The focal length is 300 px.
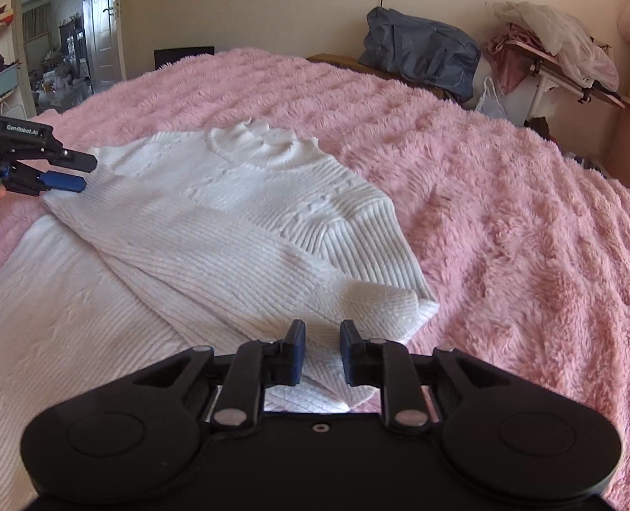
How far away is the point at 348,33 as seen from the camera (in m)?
1.286

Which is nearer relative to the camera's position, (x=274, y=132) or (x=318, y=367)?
(x=318, y=367)

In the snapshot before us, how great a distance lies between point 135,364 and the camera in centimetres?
15.5

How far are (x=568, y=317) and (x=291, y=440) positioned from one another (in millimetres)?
250

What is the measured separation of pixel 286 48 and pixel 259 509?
1.907 metres

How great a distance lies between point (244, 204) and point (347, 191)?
0.093 m

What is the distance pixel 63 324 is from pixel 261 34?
75.31 inches

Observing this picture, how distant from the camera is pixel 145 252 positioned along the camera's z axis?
20.4 centimetres

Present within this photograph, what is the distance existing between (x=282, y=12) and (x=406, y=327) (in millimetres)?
1871

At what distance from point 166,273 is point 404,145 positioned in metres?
0.291

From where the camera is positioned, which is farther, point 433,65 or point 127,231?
point 433,65

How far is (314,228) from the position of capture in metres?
0.235

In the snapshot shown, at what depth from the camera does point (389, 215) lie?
0.246 m

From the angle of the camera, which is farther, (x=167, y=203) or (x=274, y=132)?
(x=274, y=132)

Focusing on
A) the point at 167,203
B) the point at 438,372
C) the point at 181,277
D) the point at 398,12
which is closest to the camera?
the point at 438,372

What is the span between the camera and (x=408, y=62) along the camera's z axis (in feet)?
3.492

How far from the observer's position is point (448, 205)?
269 mm

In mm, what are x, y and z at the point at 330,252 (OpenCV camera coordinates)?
(11, -2, 219)

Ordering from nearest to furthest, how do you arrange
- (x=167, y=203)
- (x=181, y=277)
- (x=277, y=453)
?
(x=277, y=453)
(x=181, y=277)
(x=167, y=203)

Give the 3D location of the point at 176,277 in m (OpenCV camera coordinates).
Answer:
(-0.095, 0.015, 0.194)

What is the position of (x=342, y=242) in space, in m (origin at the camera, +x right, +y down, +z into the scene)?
(0.020, -0.010, 0.226)

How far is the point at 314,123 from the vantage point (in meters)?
0.390

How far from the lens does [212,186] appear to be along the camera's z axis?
0.270 m
